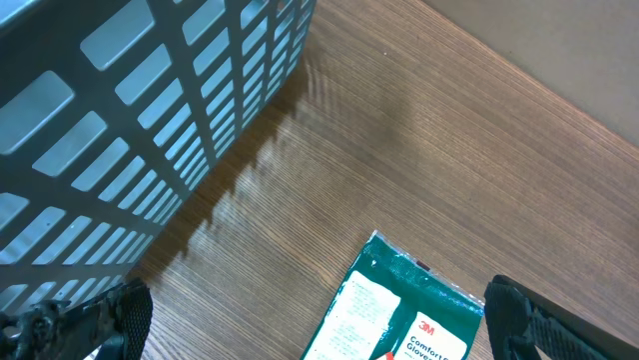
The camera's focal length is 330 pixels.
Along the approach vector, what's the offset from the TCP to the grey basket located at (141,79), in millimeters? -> ~61 millimeters
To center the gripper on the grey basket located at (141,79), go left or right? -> left
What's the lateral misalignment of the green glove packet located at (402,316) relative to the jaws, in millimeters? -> 77 millimeters right
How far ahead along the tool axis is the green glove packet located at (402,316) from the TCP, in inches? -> ~6 inches
